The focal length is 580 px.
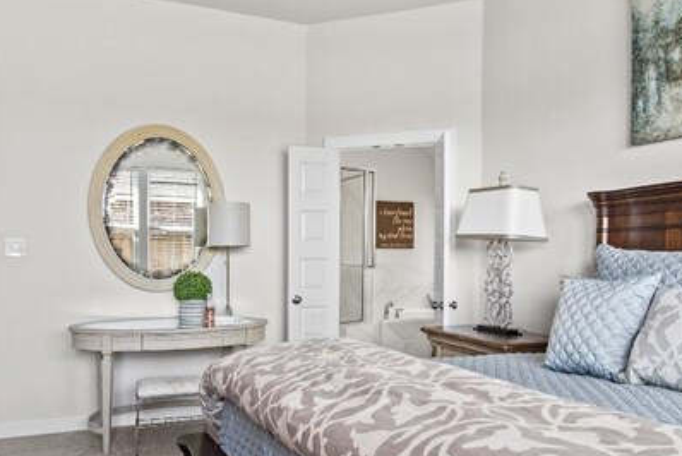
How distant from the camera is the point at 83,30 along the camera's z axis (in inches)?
151

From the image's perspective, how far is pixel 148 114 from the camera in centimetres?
399

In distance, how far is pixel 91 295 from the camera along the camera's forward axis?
373 cm

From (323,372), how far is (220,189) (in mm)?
2827

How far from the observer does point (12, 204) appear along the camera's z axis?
3.57 m

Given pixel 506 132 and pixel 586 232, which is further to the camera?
pixel 506 132

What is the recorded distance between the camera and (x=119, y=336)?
10.8 feet

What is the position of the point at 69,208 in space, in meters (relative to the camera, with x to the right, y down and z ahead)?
(-1.78, -0.13, 3.71)

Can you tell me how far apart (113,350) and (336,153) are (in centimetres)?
208

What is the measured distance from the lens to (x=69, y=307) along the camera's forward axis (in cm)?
367

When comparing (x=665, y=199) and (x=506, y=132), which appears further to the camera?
(x=506, y=132)

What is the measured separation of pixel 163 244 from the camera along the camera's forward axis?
396 centimetres

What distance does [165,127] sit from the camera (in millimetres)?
4018

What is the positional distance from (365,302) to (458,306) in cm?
200

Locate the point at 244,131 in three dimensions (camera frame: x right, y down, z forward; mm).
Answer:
(-718, -704, 4291)

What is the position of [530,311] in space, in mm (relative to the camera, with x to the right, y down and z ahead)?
(1110, 498, 3528)

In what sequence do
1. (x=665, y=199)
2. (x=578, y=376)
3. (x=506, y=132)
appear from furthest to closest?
1. (x=506, y=132)
2. (x=665, y=199)
3. (x=578, y=376)

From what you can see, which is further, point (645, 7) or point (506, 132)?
point (506, 132)

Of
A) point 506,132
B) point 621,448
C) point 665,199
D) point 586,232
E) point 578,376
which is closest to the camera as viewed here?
point 621,448

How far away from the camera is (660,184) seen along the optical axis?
2.71m

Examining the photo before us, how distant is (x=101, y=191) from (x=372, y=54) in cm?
214

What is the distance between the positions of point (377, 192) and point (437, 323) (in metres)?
2.32

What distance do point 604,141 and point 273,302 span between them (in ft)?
7.87
